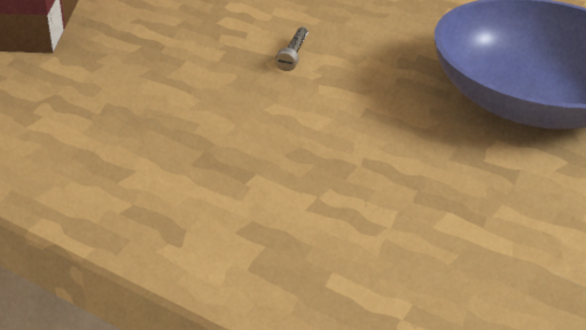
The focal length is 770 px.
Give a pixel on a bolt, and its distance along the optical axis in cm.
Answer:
(289,54), 38.5 cm

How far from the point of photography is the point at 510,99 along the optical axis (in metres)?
0.33

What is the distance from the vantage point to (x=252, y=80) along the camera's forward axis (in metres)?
0.38

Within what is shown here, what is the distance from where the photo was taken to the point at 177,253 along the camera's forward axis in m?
0.29

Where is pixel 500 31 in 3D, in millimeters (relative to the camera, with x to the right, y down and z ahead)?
(107, -69, 407)

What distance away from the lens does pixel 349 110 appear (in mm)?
368

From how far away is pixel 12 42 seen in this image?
391mm

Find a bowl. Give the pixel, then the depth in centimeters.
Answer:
[547,61], 40.2 centimeters

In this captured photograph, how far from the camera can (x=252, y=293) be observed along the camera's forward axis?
27.6 centimetres

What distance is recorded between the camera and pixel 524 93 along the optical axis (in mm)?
379

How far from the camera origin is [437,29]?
376 millimetres

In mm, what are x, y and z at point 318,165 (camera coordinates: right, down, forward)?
(11, 0, 334)

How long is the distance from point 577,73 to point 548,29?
29 mm
